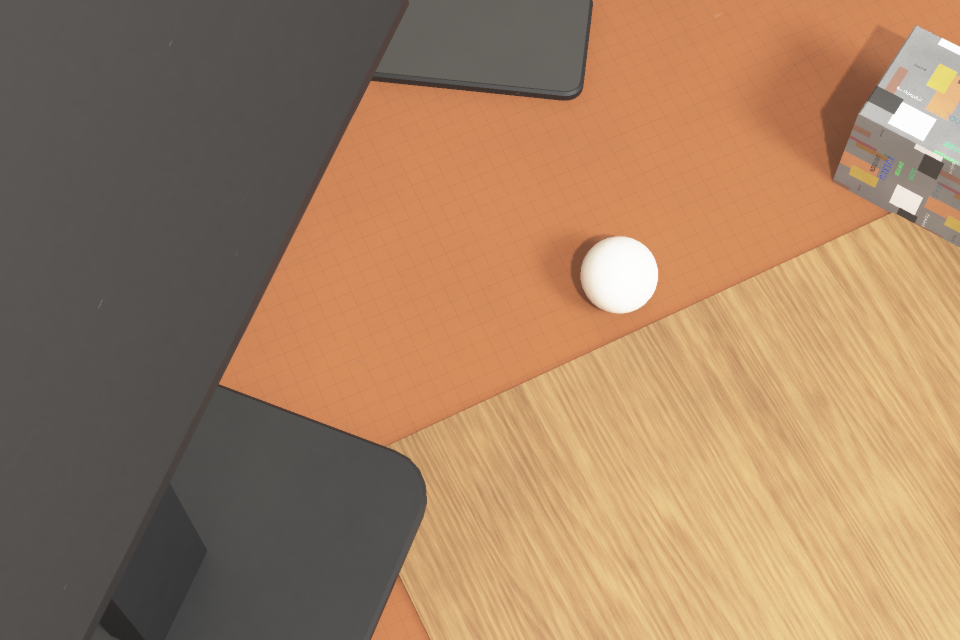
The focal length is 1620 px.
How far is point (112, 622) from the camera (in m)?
0.74
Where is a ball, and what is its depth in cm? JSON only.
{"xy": [619, 274], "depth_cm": 82.5}
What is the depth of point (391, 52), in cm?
91.9
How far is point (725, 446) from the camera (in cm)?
82.4
